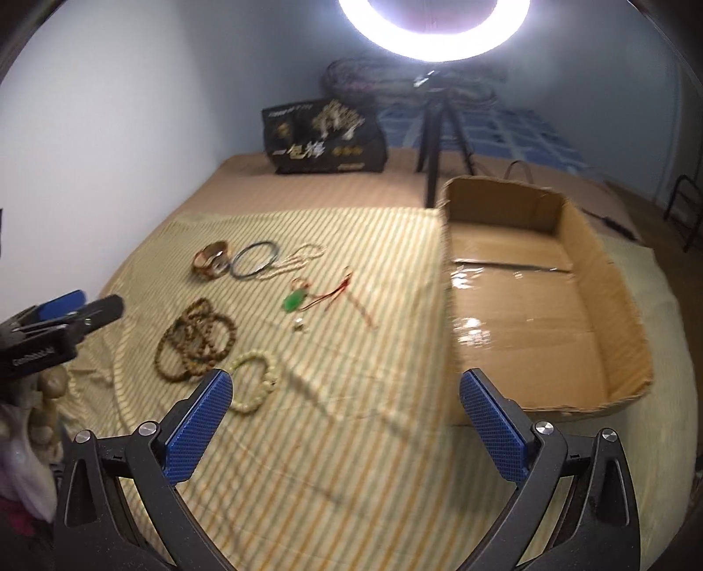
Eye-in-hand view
I'd like to know which is nearer the camera: point 368,218 or point 358,460. Tell me briefly. -> The closer one is point 358,460.
Could you check if point 444,110 is closer to the camera than 30 in? (yes/no) -> Yes
distance camera point 419,286
Measure in inches. Roughly is fine. Tell me briefly. -> 10 in.
Depth of point 385,420 from the viewer (inches)? Roughly is fine. Tell me briefly. -> About 7 in from the camera.
is point 149,327 nearer to camera compared to point 355,64
(yes/no) -> Yes
Length of the straight line joining point 385,420 and point 149,327 (inches)? Roughly is fine. Tell me briefly. -> The distance is about 12 in.
